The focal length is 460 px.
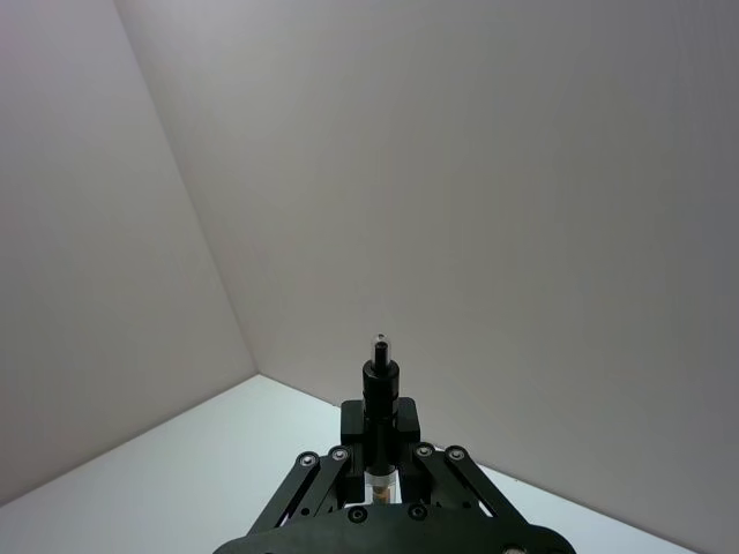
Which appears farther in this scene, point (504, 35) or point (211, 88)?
point (211, 88)

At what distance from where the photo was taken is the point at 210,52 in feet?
1.91

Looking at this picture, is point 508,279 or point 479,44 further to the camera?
point 508,279

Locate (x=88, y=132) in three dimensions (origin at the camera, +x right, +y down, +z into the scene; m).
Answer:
(-0.440, -0.230, 0.712)

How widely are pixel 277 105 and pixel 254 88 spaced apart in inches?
1.93

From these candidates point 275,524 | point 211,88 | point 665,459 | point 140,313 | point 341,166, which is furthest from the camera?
point 140,313

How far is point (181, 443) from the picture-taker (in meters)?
0.72

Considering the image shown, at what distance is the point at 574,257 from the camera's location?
31.4 centimetres

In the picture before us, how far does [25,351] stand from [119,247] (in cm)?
20.7

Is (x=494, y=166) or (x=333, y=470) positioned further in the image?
(x=494, y=166)

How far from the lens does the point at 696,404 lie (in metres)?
0.29

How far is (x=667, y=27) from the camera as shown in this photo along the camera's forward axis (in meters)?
0.23

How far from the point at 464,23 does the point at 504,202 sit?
5.02 inches

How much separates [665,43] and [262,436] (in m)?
0.64

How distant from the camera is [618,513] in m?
0.37

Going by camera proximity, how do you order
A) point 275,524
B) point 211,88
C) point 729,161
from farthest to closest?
1. point 211,88
2. point 729,161
3. point 275,524

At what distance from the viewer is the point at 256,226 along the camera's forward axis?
68.4 centimetres

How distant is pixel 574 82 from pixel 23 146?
2.440 ft

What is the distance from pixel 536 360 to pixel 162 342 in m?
0.67

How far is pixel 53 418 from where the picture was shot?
722mm

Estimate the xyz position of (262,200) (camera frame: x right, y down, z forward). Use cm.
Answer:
(-14.6, -10.8, 63.5)

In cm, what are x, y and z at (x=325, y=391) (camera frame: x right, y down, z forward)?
(-6.7, 18.2, 72.6)

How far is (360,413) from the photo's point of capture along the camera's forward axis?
147mm
